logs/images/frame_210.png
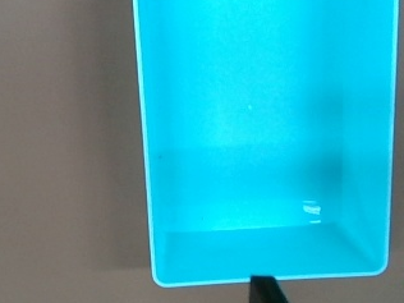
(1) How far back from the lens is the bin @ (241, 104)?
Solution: 542 mm
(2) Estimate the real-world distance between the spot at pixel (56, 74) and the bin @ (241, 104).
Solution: 200 mm
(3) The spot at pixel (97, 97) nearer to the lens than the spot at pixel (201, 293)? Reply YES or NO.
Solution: YES
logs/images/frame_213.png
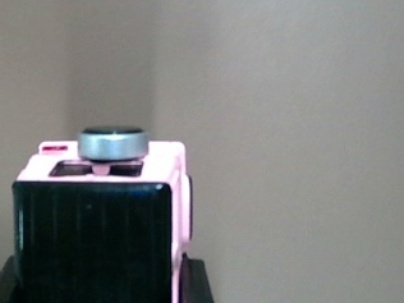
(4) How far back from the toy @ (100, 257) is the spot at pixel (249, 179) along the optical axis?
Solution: 139 mm
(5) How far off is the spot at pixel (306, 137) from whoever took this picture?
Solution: 269 mm
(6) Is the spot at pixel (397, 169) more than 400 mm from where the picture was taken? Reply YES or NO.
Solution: NO
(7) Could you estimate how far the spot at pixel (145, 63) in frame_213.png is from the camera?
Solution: 263 mm
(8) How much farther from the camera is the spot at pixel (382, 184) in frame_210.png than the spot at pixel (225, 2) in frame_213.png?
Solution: 231 mm
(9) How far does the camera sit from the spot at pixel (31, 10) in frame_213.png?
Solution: 258 mm
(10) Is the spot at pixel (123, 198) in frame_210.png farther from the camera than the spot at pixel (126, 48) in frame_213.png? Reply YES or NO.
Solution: YES
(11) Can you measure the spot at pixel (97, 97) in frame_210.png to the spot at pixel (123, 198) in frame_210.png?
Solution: 118 mm
